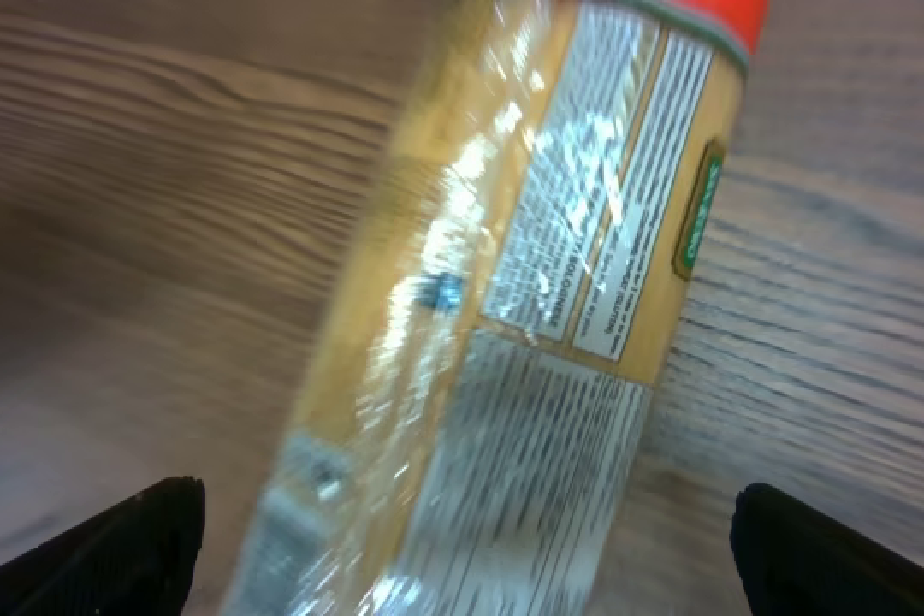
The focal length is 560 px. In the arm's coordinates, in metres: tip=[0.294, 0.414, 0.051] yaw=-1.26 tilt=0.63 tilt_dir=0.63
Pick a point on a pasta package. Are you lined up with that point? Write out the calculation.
Pasta package: at (438, 498)
Where the gripper would land if lowered vertically: (495, 487)
Error right in the picture ≈ -0.012 m
Error up in the picture ≈ -0.002 m
Picture right, in the arm's axes = (cos(yaw), sin(yaw)) = (cos(-1.26), sin(-1.26)) = (0.306, -0.952)
Picture up, in the arm's axes = (-sin(yaw), cos(yaw)) = (0.952, 0.306)
Move = error right × picture right + error up × picture up = -0.012 × (0.306, -0.952) + (-0.002) × (0.952, 0.306) = (-0.006, 0.011) m
New position = tip + move = (0.294, 0.414) + (-0.006, 0.011) = (0.288, 0.425) m
Length of the move = √((-0.006)² + 0.011²) = 0.013 m
Lined up (within 0.02 m)? 0.013 < 0.02, so yes
